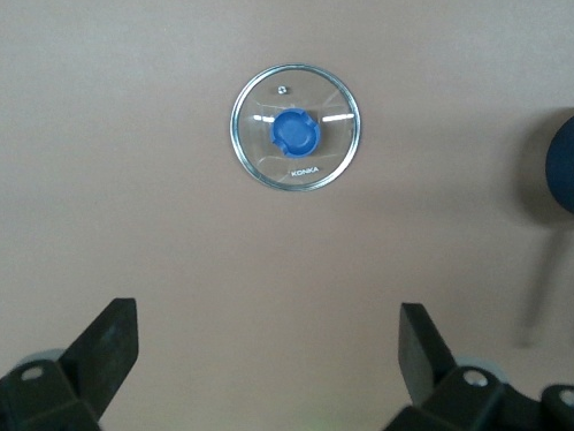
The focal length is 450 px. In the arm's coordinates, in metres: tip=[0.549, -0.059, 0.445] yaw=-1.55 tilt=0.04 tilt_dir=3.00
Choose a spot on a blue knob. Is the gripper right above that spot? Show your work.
Blue knob: pixel (295, 131)
Going straight down, the gripper lands at: (291, 162)
Offset right in the picture ≈ 0.006 m
Offset up in the picture ≈ 0.046 m
Picture right, in the arm's axes = (cos(yaw), sin(yaw)) = (cos(-1.55), sin(-1.55)) = (0.021, -1.000)
Picture up, in the arm's axes = (-sin(yaw), cos(yaw)) = (1.000, 0.021)
Move = offset right * picture right + offset up * picture up = 0.006 * (0.021, -1.000) + 0.046 * (1.000, 0.021) = (0.046, -0.005) m
Target = tip + move = (0.549, -0.059) + (0.046, -0.005) = (0.595, -0.064) m
Distance to move = sqrt(0.046^2 + (-0.005)^2) = 0.046 m
Lined up (within 0.02 m)? 0.046 >= 0.02, so no
